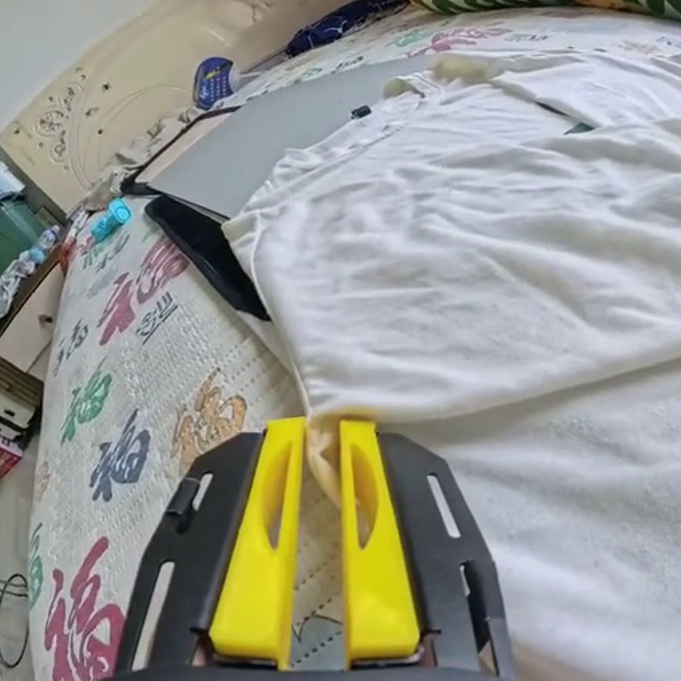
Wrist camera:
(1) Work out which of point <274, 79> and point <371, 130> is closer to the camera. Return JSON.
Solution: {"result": "point <371, 130>"}
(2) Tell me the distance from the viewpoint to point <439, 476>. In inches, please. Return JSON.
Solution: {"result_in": 3.7}
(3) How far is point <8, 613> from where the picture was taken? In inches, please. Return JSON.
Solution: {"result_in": 41.6}
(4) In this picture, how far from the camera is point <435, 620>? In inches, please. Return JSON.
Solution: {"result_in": 2.2}
